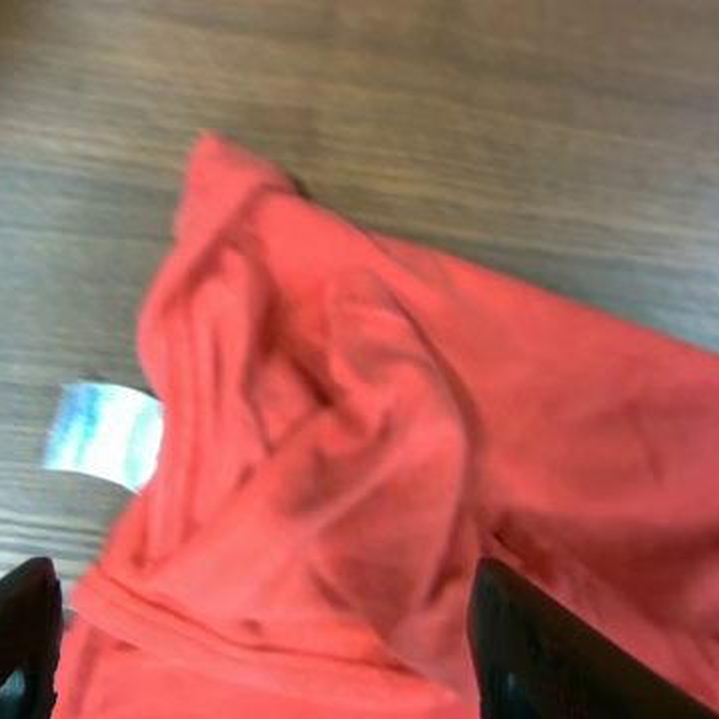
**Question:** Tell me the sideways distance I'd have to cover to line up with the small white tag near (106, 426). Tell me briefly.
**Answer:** Approximately 5.5 centimeters left.

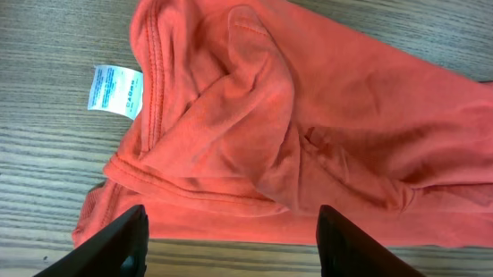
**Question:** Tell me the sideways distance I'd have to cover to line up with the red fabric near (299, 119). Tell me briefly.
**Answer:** Approximately 4.8 centimeters right.

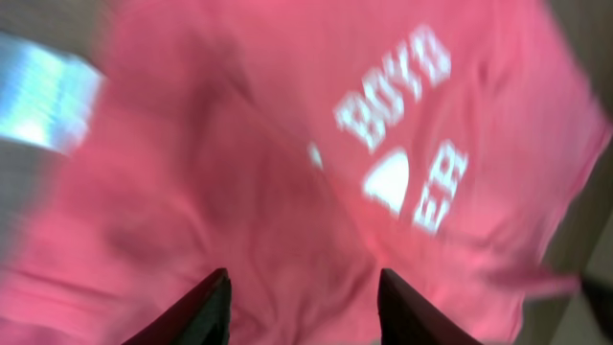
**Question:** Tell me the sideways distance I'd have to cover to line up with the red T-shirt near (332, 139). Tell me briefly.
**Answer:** Approximately 1.7 centimeters right.

